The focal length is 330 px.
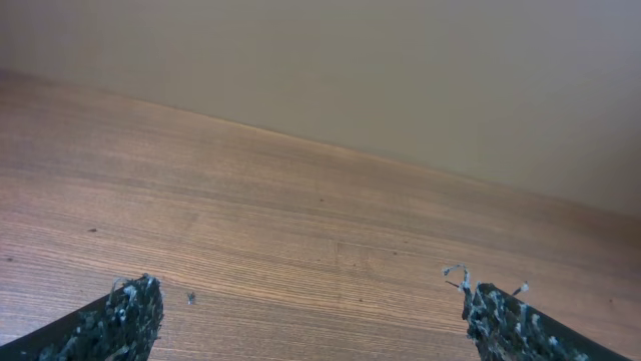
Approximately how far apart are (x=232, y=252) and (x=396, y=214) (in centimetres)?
25.0

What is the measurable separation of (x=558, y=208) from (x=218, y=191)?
0.670 metres

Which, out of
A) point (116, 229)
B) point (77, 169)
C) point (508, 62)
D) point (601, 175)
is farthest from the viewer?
point (601, 175)

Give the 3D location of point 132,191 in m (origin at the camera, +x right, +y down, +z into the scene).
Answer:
(-0.216, 0.011, 0.371)

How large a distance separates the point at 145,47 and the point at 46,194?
319 millimetres

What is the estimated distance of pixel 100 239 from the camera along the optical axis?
0.990ft

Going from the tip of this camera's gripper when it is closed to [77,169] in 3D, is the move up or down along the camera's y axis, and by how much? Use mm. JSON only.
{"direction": "up", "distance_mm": 47}

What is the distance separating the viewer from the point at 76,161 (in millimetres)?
387

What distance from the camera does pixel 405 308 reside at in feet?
1.082

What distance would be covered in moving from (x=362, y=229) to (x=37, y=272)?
32.7cm

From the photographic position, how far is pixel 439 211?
1.713ft

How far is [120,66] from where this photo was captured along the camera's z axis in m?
0.558

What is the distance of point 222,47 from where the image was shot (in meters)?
0.545

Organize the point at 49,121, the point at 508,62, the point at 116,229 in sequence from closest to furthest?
the point at 116,229
the point at 49,121
the point at 508,62

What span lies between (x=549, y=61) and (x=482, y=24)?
0.475ft

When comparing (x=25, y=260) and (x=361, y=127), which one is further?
(x=361, y=127)

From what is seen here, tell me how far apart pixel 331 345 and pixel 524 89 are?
567 millimetres

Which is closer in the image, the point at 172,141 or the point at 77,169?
the point at 77,169

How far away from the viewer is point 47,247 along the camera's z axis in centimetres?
28.0

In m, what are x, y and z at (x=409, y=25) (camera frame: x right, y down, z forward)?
(0.145, -0.256, 0.531)

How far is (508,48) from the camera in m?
0.549

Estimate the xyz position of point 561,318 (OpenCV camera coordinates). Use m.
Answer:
(0.283, 0.161, 0.379)

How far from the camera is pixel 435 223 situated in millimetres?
486

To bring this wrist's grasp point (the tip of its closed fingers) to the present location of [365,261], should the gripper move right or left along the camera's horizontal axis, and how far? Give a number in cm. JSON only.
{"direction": "right", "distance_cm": 5.1}

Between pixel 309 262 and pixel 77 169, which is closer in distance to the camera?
pixel 309 262

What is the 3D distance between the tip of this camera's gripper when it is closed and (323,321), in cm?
21.7

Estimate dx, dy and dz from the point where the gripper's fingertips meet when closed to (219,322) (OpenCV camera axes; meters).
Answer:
(-0.082, 0.081, 0.169)
